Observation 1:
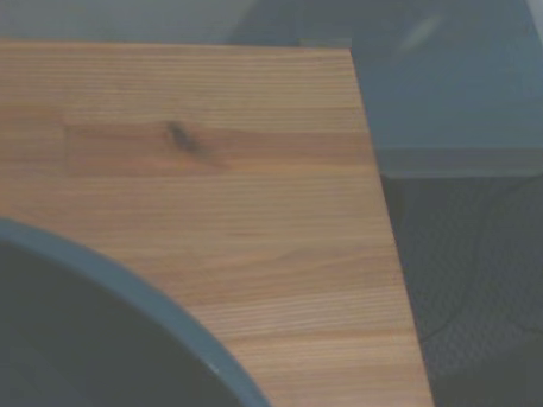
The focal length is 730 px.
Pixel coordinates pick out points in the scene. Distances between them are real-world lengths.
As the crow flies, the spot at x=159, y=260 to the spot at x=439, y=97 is 0.829 m.
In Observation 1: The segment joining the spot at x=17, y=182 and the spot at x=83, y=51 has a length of 0.089 m.
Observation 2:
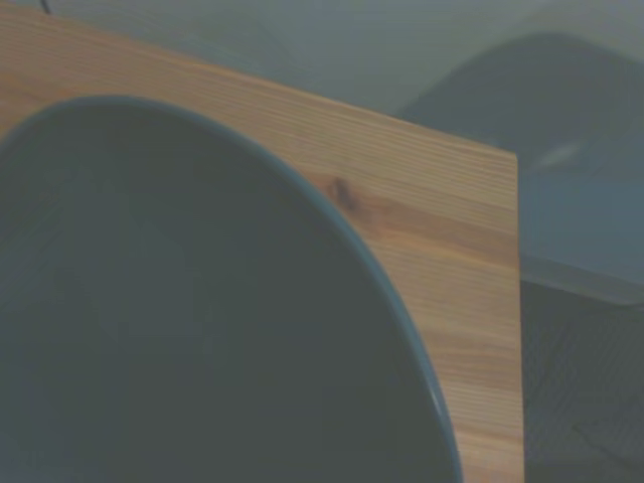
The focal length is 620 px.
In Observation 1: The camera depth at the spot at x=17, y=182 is 0.370 m.
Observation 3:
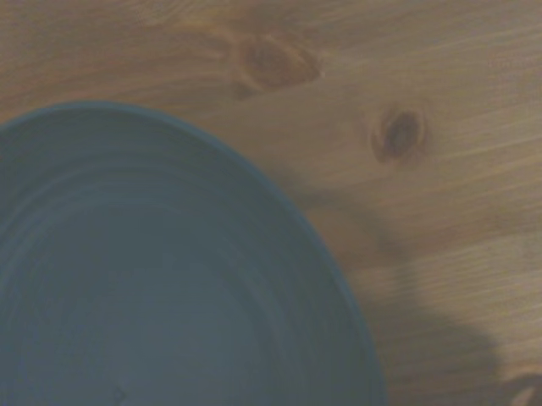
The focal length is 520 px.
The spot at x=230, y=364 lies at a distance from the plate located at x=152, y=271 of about 0.050 m.
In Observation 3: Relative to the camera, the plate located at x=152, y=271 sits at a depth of 0.217 m.
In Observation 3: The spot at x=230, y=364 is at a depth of 0.206 m.
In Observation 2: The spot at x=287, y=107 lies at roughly 0.366 m from the camera.
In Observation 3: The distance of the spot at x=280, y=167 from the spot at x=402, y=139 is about 0.050 m.
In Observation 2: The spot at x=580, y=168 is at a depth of 0.908 m.
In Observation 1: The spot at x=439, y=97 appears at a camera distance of 1.121 m.
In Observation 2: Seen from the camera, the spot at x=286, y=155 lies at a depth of 0.356 m.
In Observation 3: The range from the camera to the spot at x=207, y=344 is 0.209 m.
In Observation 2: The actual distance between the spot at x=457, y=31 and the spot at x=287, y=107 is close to 0.405 m.
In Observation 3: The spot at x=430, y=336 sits 0.196 m from the camera.
